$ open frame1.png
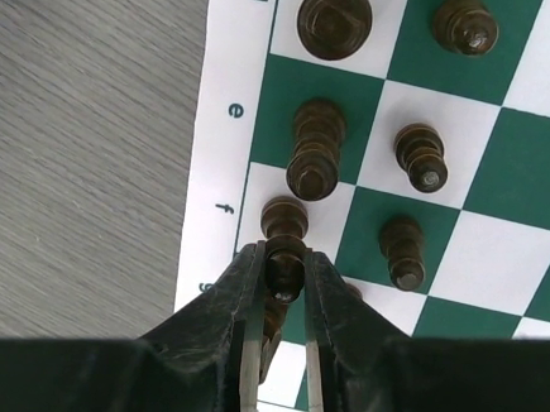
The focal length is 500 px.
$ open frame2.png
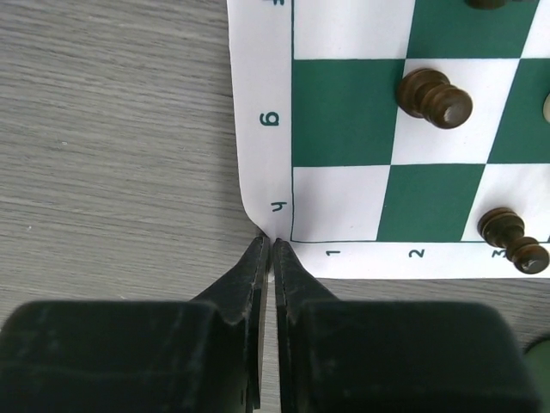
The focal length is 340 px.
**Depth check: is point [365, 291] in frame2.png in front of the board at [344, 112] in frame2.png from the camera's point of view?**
no

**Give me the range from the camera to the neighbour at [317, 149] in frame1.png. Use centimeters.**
About 12.3 cm.

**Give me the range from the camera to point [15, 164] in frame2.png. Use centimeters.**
Around 13.3 cm.

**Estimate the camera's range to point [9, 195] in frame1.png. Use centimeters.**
I'd say 18.9 cm.

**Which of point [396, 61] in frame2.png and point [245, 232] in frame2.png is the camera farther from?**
Point [245, 232] in frame2.png, it's more distant.

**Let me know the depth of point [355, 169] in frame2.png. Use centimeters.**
The depth is 13.0 cm.

